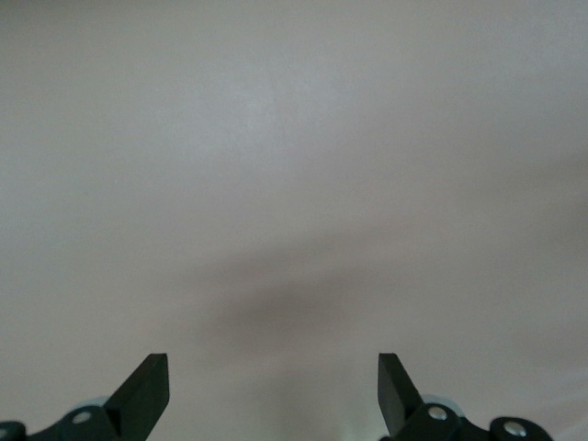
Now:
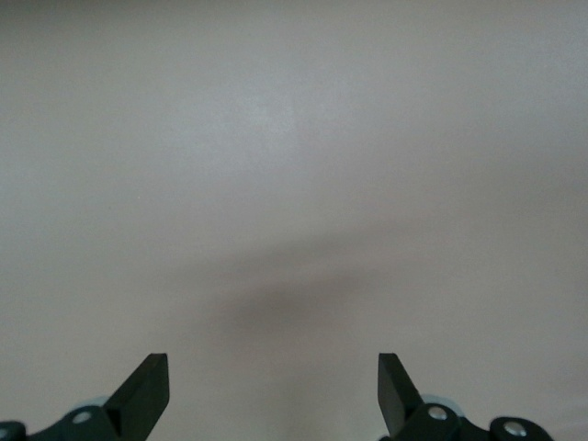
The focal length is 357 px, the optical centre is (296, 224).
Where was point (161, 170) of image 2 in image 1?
[149, 165]
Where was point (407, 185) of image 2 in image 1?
[401, 174]
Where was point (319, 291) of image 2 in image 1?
[313, 286]
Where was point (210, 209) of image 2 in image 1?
[200, 203]
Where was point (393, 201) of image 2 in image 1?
[387, 192]
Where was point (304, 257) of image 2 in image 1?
[297, 251]
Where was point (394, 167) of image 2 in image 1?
[387, 157]
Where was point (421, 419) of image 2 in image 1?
on the gripper
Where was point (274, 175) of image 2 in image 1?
[264, 168]
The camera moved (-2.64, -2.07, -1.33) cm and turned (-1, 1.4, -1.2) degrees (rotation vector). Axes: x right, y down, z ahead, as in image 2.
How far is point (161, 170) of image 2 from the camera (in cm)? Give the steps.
Same point in image 1: (149, 165)
Lens distortion: small
Corrected for the turn = (149, 165) rotated by (1, -1.4, 1.2) degrees = (140, 155)
Shift in x = 140 − 161 = -21 px
Pixels from centre = 140 − 296 = -156 px
Depth = (focal length × move right − pixels from centre × move ahead) / shift = (357 × (-2.64) − (-156) × (-1.33)) / (-21) = (-942.48 − 207.48) / (-21) = -1149.96 / (-21) = 54.8 cm
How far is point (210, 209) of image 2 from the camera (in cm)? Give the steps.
Same point in image 1: (200, 203)
Lens distortion: small
Corrected for the turn = (200, 203) rotated by (1, -1.4, 1.2) degrees = (191, 194)
Shift in x = 191 − 210 = -19 px
Pixels from centre = 191 − 296 = -105 px
Depth = (focal length × move right − pixels from centre × move ahead) / shift = (357 × (-2.64) − (-105) × (-1.33)) / (-19) = (-942.48 − 139.65) / (-19) = -1082.13 / (-19) = 57.0 cm
